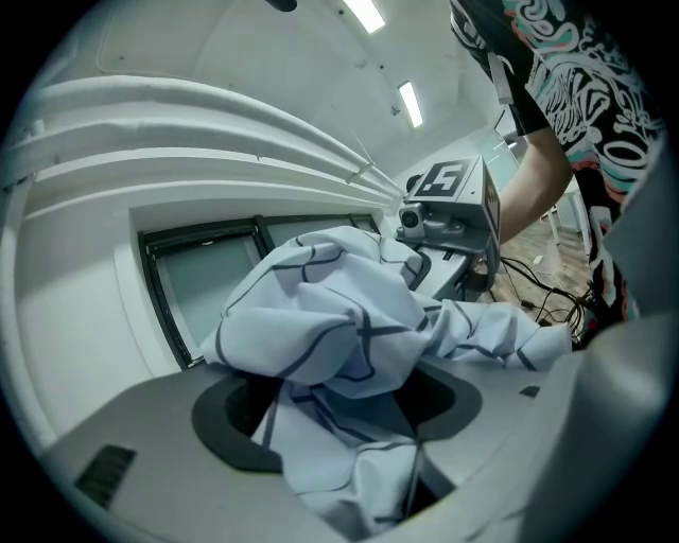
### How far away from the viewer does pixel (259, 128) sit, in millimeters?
About 721 millimeters from the camera.

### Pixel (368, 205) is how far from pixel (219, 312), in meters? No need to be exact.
~2.66 meters

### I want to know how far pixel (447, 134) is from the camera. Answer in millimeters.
I'd estimate 2226 millimeters.

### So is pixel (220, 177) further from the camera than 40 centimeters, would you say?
Yes.

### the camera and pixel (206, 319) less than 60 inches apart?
Yes.

